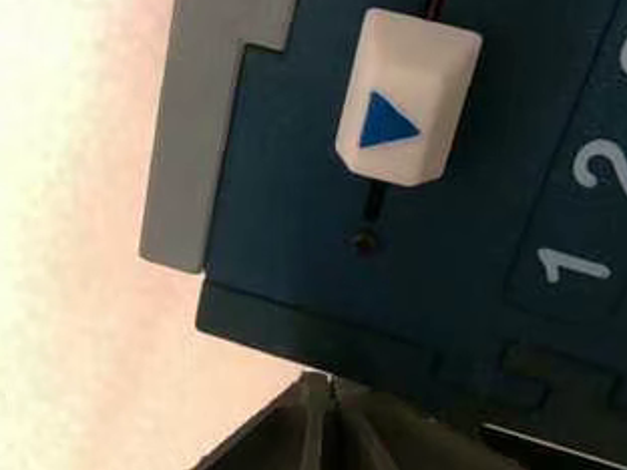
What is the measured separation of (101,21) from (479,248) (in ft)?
0.43

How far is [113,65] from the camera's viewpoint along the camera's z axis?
0.694ft

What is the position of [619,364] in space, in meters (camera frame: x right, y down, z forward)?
(0.040, 0.017, 0.115)

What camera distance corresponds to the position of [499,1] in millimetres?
99

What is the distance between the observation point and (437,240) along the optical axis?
0.11m

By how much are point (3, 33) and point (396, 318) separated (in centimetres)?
14.3

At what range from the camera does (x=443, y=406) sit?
123 mm

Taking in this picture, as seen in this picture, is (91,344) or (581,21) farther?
(91,344)

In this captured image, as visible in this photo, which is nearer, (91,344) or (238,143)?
(238,143)

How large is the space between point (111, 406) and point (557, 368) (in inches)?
7.03

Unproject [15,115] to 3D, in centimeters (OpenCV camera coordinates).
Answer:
(-7.7, -3.1, 22.3)

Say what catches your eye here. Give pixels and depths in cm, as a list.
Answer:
- outer [408,95]: 9.6 cm

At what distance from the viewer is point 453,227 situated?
0.365 feet

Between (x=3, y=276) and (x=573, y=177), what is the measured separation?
189 mm

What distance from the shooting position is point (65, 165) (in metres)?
0.23

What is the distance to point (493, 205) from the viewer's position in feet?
0.36

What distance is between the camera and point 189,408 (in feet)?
0.85

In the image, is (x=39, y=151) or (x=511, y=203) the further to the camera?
(x=39, y=151)
